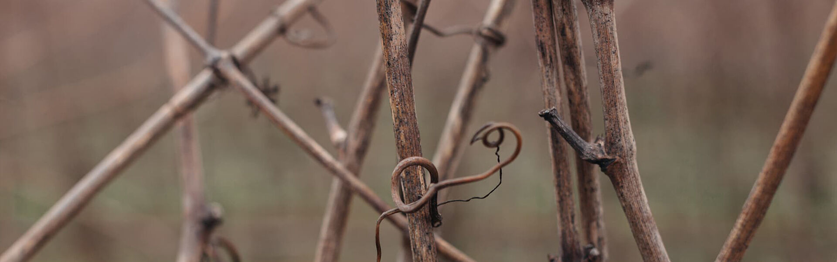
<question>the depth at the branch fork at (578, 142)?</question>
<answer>That's 227 millimetres.</answer>
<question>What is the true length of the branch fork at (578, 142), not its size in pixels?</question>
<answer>Approximately 25 millimetres.</answer>
